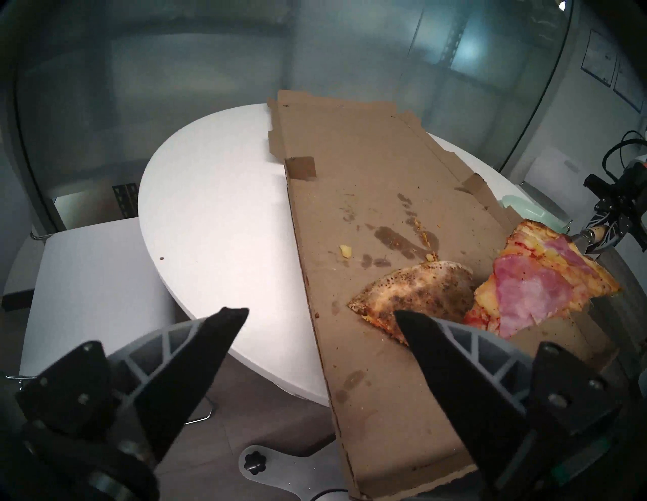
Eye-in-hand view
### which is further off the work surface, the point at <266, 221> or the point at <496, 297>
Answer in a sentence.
It's the point at <496, 297>.

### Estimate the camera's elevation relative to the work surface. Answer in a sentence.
The camera is at 223 millimeters.

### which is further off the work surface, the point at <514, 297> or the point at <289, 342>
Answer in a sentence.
It's the point at <514, 297>.

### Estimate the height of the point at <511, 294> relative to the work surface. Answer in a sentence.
It's 104 millimeters up.

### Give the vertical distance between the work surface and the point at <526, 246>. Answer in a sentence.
Its height is 122 millimeters.

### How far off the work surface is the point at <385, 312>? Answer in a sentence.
It's 17 millimeters up.

